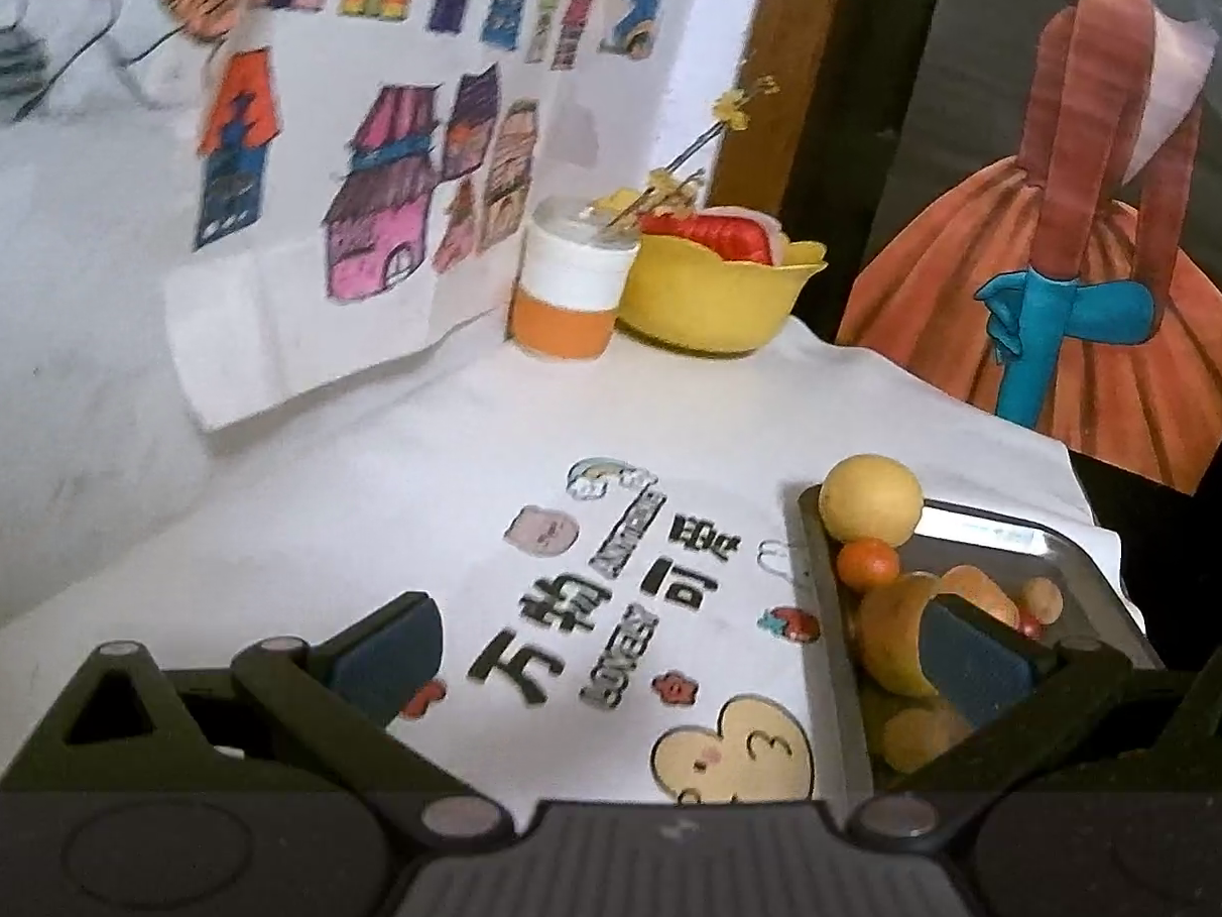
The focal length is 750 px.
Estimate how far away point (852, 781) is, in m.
0.249
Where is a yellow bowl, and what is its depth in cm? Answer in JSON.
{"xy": [693, 299], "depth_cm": 59.6}
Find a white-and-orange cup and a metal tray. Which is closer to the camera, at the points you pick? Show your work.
White-and-orange cup: pixel (575, 266), depth ~ 52.5 cm
Metal tray: pixel (1012, 549), depth ~ 45.7 cm
Depths: 45.7 < 52.5
Closer: metal tray
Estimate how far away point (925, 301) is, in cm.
96.3
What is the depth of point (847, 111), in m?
0.905
